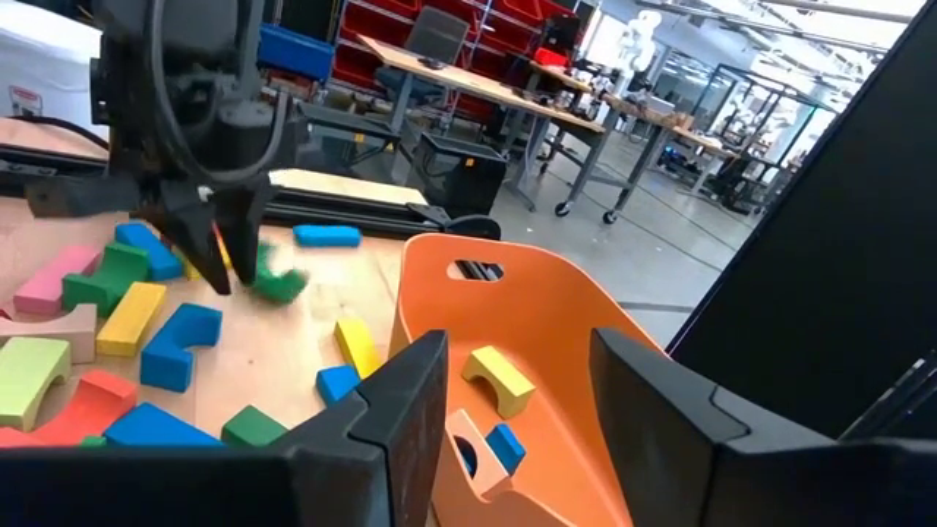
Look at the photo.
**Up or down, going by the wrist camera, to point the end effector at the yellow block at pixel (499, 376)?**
down

